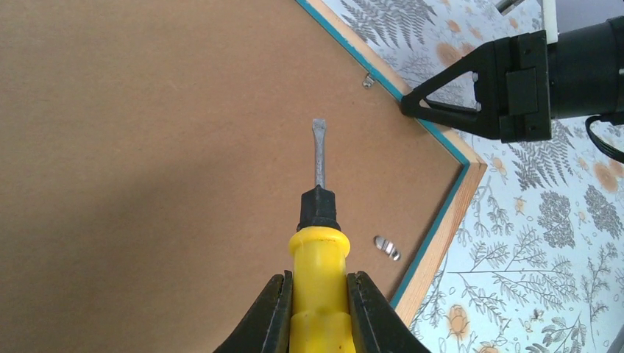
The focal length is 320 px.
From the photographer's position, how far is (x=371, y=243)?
225mm

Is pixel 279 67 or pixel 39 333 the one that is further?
pixel 279 67

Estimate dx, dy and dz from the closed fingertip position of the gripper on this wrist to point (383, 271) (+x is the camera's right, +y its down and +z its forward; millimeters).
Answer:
(47, 32, 126)

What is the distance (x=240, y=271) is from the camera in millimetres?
186

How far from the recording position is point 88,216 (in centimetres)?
16.7

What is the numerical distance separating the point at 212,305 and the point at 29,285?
85 mm

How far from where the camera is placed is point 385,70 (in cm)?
28.4

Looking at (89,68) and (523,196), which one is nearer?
(89,68)

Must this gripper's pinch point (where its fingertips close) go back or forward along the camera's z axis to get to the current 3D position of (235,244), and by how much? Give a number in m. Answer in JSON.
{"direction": "forward", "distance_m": 0.096}

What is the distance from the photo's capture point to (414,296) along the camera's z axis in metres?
0.221

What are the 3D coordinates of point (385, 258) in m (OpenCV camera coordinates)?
(0.051, 0.059, 0.225)

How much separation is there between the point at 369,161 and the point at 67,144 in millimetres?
196

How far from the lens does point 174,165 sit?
193 mm

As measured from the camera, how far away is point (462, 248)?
0.261 metres

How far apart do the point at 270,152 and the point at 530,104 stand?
0.167 m

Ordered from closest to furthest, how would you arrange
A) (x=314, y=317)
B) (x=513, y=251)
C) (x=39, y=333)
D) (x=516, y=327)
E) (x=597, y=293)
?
(x=314, y=317) < (x=39, y=333) < (x=516, y=327) < (x=513, y=251) < (x=597, y=293)

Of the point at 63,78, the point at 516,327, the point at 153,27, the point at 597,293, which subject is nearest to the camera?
the point at 63,78

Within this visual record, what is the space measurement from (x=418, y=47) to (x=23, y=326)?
374mm

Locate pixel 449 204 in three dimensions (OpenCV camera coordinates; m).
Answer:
(0.112, 0.024, 0.262)

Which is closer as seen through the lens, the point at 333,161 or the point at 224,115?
the point at 224,115

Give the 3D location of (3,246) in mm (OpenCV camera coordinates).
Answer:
(-147, 34, 150)

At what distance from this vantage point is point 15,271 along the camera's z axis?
14.8 centimetres

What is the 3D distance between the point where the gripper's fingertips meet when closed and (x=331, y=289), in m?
0.014

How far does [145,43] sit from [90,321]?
17.1cm

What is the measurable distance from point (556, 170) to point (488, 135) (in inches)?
7.78

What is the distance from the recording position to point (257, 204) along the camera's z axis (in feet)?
0.669

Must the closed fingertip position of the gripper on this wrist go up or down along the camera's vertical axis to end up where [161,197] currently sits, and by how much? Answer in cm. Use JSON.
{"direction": "up", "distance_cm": 2.2}
